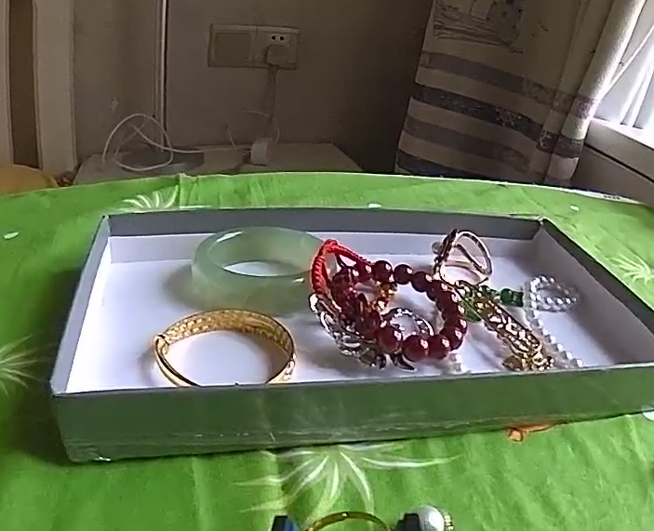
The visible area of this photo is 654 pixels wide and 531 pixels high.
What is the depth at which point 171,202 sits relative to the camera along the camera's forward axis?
421 mm

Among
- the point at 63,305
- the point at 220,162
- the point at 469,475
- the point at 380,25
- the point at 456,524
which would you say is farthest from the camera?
the point at 380,25

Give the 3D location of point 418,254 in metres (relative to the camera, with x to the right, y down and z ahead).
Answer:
(0.059, -0.008, 0.372)

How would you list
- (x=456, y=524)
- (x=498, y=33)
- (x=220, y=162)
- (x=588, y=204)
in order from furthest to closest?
1. (x=220, y=162)
2. (x=498, y=33)
3. (x=588, y=204)
4. (x=456, y=524)

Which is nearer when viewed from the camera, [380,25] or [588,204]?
[588,204]

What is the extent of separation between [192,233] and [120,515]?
0.193m

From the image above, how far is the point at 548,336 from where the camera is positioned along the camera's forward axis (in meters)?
0.283

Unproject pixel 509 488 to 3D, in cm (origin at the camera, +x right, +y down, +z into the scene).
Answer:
(7.0, 8.2, 19.7)

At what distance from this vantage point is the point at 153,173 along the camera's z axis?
0.938m

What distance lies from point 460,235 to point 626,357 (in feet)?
0.402

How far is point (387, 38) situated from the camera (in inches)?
44.44

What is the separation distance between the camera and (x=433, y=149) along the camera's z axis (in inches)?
36.19

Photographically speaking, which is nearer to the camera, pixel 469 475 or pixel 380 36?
pixel 469 475

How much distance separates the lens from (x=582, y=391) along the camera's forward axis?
22.6 centimetres

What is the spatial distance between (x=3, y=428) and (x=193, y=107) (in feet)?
3.179

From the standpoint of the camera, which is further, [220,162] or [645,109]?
[220,162]

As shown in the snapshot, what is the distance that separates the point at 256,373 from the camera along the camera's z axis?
241 millimetres

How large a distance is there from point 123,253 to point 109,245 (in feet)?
0.034

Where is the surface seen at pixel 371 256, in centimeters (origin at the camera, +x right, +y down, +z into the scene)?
(2.8, -0.6, 36.1)

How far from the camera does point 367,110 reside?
1.186 m

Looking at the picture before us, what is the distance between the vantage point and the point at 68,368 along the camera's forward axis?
20.0 cm

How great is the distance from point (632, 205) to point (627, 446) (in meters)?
0.451

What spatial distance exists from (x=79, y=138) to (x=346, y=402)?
101.4 cm
